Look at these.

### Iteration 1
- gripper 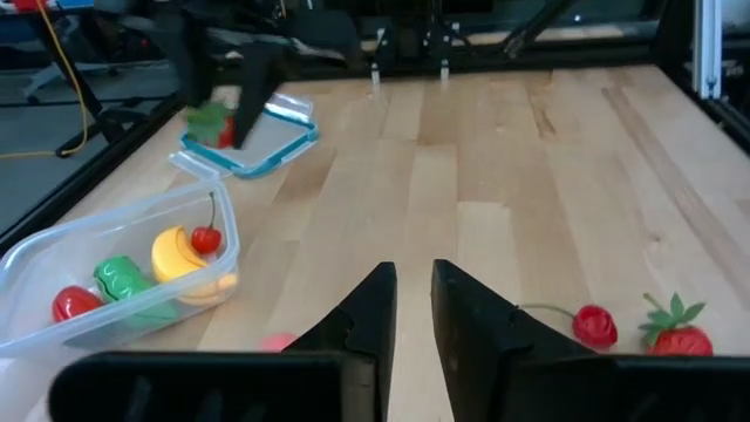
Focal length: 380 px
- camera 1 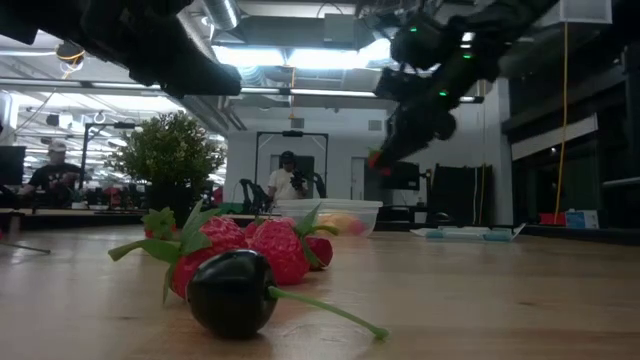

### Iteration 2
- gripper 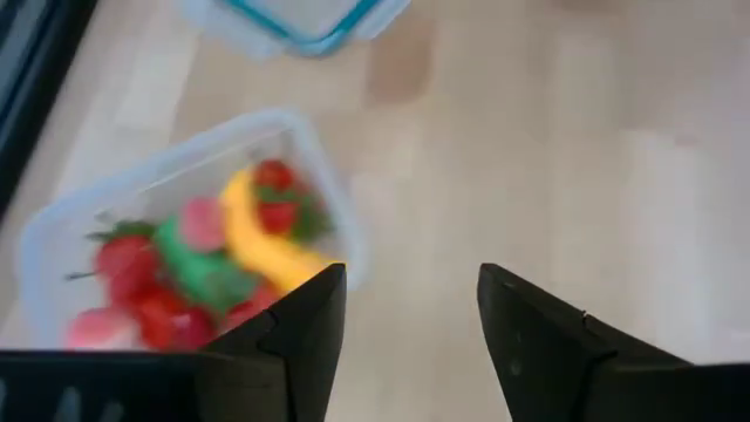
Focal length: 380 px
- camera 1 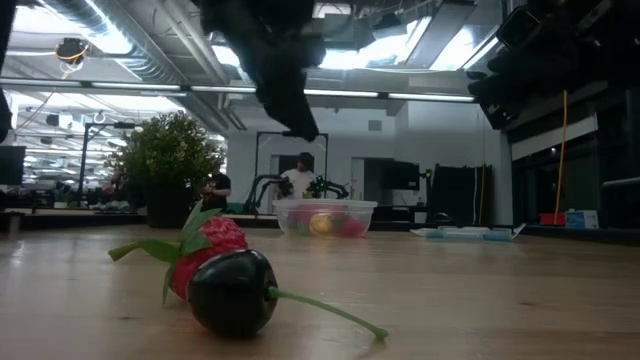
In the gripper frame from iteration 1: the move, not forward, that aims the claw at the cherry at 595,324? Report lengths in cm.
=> 12.7 to the right / 9.2 down
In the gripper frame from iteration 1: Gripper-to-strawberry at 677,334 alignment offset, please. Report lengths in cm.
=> 16.3 to the right / 8.4 down
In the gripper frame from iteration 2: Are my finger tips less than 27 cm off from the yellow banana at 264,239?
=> yes
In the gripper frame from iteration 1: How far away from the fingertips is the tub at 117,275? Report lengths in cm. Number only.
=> 28.5
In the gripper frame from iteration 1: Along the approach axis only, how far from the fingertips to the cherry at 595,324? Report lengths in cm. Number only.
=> 10.5
